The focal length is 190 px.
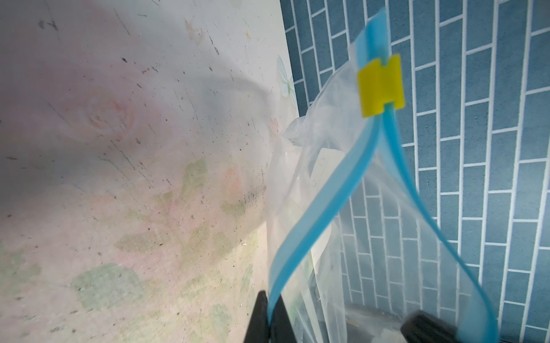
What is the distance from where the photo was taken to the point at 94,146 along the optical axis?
0.149 meters

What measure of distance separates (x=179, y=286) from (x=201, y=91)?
21.3 cm

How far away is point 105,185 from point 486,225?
0.724m

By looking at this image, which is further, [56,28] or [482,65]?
[482,65]

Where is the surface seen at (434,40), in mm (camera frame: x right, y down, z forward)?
(350, -290, 405)

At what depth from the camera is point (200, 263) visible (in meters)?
0.224

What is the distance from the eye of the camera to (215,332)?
0.237 metres

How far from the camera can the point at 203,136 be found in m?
0.239

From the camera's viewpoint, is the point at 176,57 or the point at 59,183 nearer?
the point at 59,183

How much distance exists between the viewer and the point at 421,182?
1.623 ft

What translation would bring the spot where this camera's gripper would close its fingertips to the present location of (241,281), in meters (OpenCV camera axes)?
(-0.038, 0.078, 0.187)

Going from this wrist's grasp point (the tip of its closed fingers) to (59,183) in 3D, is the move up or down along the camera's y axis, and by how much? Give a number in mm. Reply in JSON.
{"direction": "up", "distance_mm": 54}

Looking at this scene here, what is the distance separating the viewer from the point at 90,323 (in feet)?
0.460

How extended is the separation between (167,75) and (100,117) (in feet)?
0.264

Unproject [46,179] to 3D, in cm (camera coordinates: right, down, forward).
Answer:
(-14.6, -0.5, 12.7)

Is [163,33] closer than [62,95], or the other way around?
[62,95]

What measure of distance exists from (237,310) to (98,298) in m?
0.174

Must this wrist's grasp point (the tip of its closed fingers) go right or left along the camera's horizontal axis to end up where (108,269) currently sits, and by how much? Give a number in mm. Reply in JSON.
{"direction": "left", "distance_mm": 124}

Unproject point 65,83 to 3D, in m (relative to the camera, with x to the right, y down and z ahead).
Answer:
(-0.144, -0.070, 0.138)

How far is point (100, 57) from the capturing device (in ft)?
0.510

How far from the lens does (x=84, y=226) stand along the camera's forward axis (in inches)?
5.54

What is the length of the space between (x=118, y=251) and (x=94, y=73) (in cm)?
13.5

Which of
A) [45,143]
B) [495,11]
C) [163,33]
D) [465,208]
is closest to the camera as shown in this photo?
[45,143]

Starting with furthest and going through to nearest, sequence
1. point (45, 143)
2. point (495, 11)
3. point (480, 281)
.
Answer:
point (480, 281) → point (495, 11) → point (45, 143)

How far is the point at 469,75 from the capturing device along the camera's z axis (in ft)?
1.300

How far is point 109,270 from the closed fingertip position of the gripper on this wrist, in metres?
0.138

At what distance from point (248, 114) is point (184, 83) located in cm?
11.8
